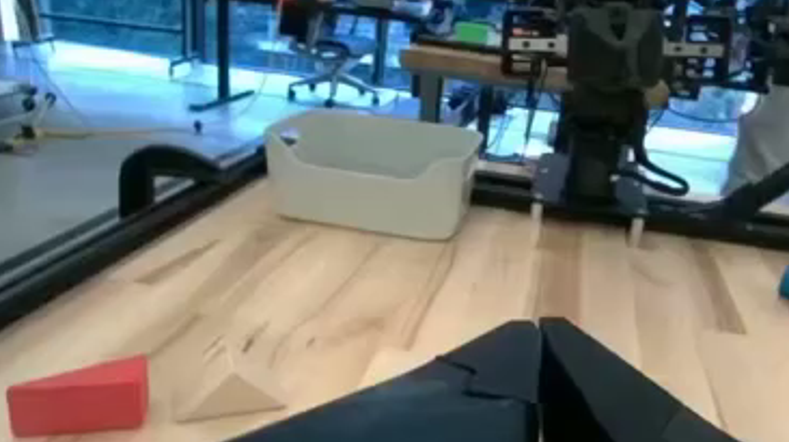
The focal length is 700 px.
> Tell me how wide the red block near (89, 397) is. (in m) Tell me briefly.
The red block near (89, 397) is roughly 0.031 m across.
